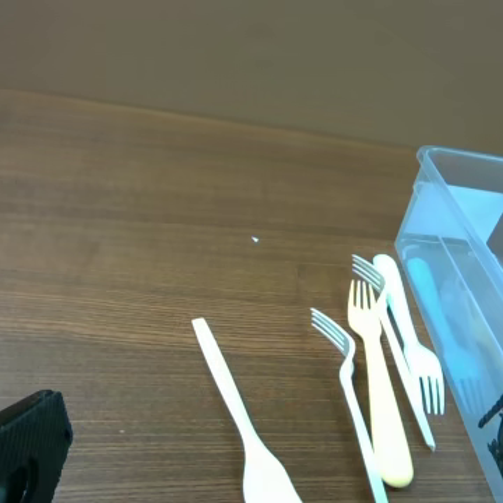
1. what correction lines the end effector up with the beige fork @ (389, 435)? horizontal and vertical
right: 0.063m, then down: 0.145m
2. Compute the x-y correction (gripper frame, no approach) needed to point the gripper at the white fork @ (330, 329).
right: 0.034m, then down: 0.128m
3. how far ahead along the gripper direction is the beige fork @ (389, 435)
0.125m
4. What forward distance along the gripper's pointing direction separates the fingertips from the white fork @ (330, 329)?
0.209m
